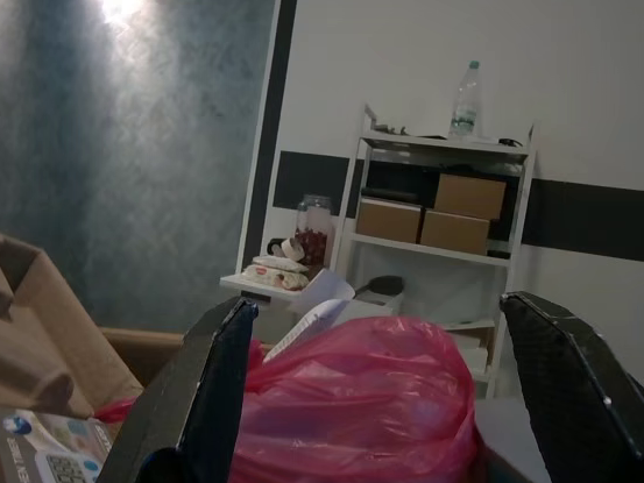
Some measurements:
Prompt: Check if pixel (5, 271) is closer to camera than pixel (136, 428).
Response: no

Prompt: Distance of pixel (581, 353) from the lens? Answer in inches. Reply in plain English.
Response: Pixel (581, 353) has a depth from the camera of 3.0 in.

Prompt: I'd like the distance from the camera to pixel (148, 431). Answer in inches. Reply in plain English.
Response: The camera is separated from pixel (148, 431) by 2.7 in.

